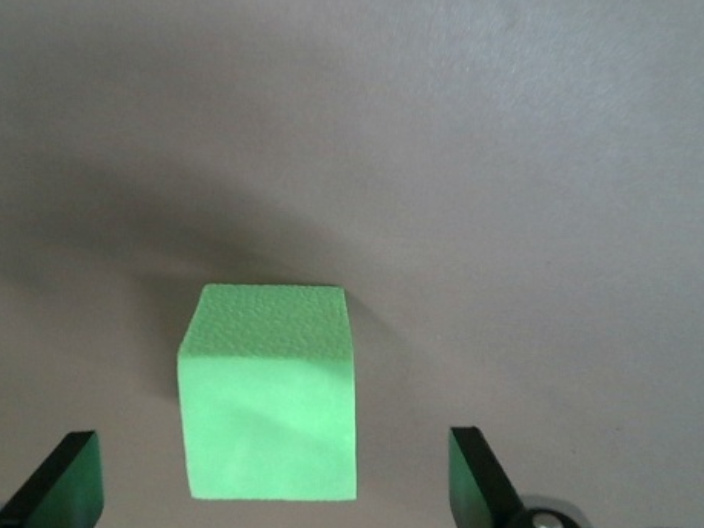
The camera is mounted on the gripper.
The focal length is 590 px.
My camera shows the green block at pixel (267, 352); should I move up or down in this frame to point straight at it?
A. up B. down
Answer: A
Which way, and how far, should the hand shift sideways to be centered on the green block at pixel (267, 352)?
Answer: 0.4 cm left
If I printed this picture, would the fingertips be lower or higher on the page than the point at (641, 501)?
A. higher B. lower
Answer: A
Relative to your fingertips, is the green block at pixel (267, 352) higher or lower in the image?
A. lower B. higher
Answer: B
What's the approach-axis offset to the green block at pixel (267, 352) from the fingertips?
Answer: 2.5 cm
